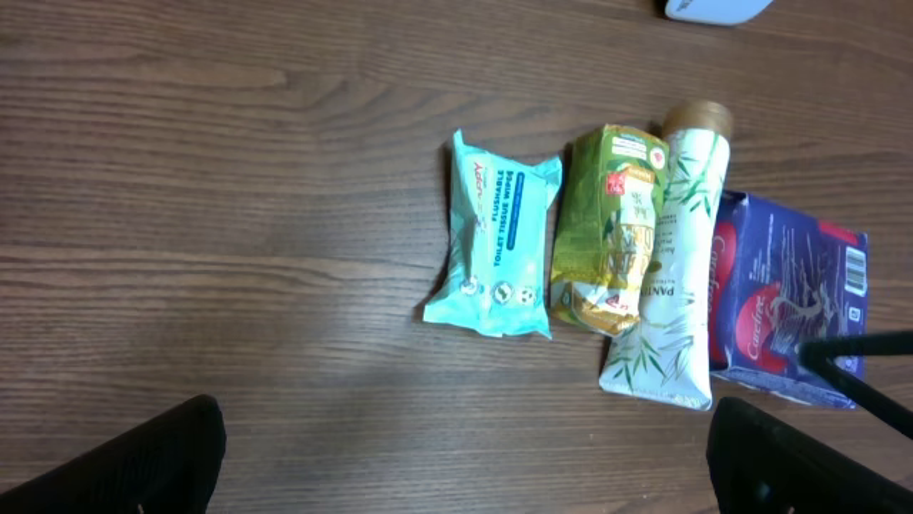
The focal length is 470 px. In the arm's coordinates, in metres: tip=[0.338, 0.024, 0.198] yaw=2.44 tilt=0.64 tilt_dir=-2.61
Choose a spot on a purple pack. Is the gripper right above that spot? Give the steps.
Purple pack: pixel (788, 259)
Going straight down, the gripper lands at: (377, 357)
Gap right in the picture: about 0.265 m
Gap up in the picture: about 0.066 m
Picture right, in the arm's axes = (cos(yaw), sin(yaw)) = (cos(2.44), sin(2.44)) = (-0.764, 0.645)
Picture up, in the arm's axes = (-sin(yaw), cos(yaw)) = (-0.645, -0.764)
Move = gap right * picture right + gap up * picture up = 0.265 * (-0.764, 0.645) + 0.066 * (-0.645, -0.764) = (-0.245, 0.121) m
New position = tip + move = (0.338, 0.024) + (-0.245, 0.121) = (0.093, 0.145) m
Length of the move = sqrt((-0.245)^2 + 0.121^2) = 0.273 m
Lined up (within 0.02 m)? 0.273 >= 0.02, so no
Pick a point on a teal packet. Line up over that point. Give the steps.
Teal packet: pixel (487, 300)
Going straight down, the gripper lands at: (377, 357)
Gap right in the picture: about 0.063 m
Gap up in the picture: about 0.036 m
Picture right, in the arm's axes = (cos(yaw), sin(yaw)) = (cos(2.44), sin(2.44)) = (-0.764, 0.645)
Picture up, in the arm's axes = (-sin(yaw), cos(yaw)) = (-0.645, -0.764)
Move = gap right * picture right + gap up * picture up = 0.063 * (-0.764, 0.645) + 0.036 * (-0.645, -0.764) = (-0.071, 0.013) m
New position = tip + move = (0.338, 0.024) + (-0.071, 0.013) = (0.267, 0.037) m
Length of the move = sqrt((-0.071)^2 + 0.013^2) = 0.072 m
Already lined up (within 0.02 m)? 0.072 >= 0.02, so no
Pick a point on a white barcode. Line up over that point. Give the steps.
White barcode: pixel (853, 284)
Going straight down, the gripper lands at: (377, 357)
Gap right in the picture: about 0.322 m
Gap up in the picture: about 0.050 m
Picture right, in the arm's axes = (cos(yaw), sin(yaw)) = (cos(2.44), sin(2.44)) = (-0.764, 0.645)
Picture up, in the arm's axes = (-sin(yaw), cos(yaw)) = (-0.645, -0.764)
Move = gap right * picture right + gap up * picture up = 0.322 * (-0.764, 0.645) + 0.050 * (-0.645, -0.764) = (-0.278, 0.169) m
New position = tip + move = (0.338, 0.024) + (-0.278, 0.169) = (0.060, 0.193) m
Length of the move = sqrt((-0.278)^2 + 0.169^2) = 0.325 m
Already lined up (within 0.02 m)? 0.325 >= 0.02, so no
